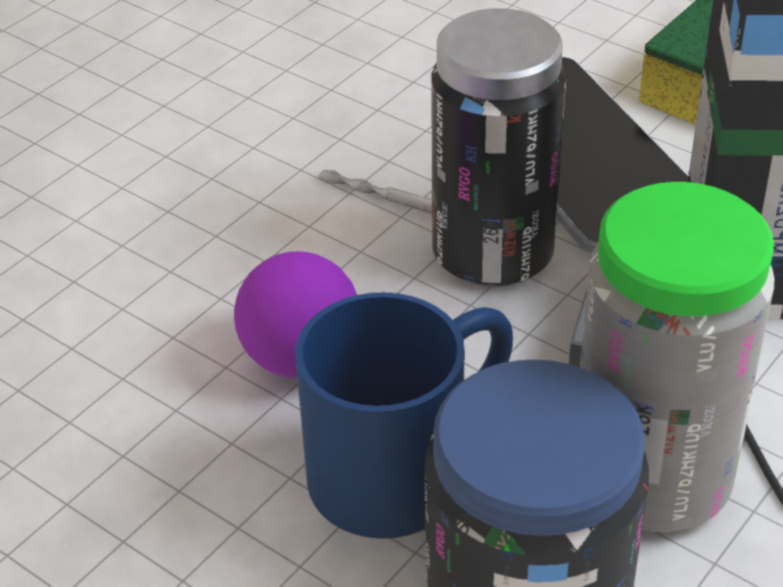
What's the physical length of the jar at (496, 145) (cm)? Return JSON.
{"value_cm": 13.5}
How wide is the jar at (496, 145) from the gripper's point of view (cm)? Return JSON.
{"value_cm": 6.1}
From this vantage point, how far off is the jar at (496, 145) (cm)? Return JSON.
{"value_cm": 68.7}
